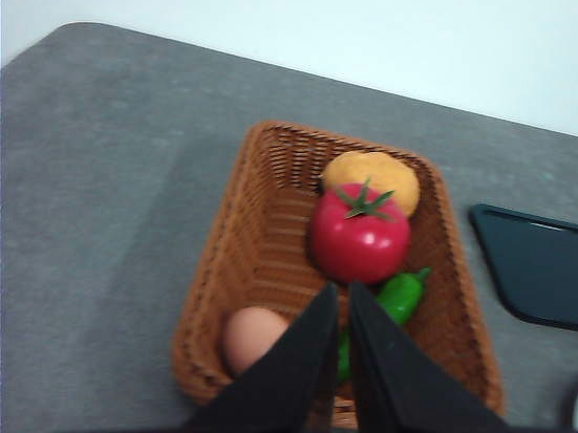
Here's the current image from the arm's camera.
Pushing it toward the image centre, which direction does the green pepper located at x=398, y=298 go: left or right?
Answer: Left
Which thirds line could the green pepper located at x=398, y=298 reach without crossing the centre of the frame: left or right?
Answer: Right
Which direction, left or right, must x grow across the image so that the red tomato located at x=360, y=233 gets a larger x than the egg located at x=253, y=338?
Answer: Right
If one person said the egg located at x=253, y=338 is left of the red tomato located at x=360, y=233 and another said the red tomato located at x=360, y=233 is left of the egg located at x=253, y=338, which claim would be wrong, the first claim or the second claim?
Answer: The second claim
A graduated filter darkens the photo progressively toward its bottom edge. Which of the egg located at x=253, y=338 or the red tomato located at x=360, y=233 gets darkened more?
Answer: The egg
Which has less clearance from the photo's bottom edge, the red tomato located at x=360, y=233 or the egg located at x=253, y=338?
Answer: The egg
